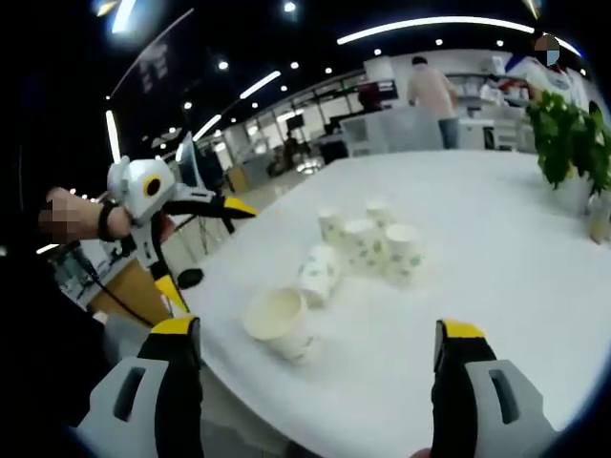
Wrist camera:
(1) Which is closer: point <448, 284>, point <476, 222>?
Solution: point <448, 284>
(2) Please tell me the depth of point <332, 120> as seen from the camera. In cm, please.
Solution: 444.0
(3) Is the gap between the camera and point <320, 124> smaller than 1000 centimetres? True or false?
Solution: true
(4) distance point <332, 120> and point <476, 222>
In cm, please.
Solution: 494.1
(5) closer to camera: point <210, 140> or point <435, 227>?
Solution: point <435, 227>
